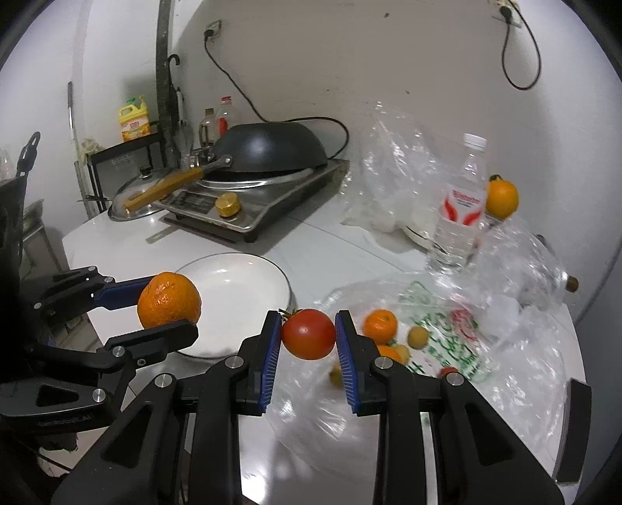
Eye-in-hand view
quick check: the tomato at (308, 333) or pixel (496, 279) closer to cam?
The tomato at (308, 333).
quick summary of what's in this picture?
Black robot grippers holding fruit in front of a white plate, a dark wok on a cooker, a clear bottle and plastic bags with more produce.
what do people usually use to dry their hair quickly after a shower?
a hair dryer
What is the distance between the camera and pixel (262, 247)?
Approximately 0.413 m.
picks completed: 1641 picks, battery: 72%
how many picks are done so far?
1641 picks have been completed.
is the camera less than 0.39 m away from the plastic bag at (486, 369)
Yes.
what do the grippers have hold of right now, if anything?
One gripper is holding a small red tomato and the other has an orange citrus fruit.
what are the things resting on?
a white table or countertop
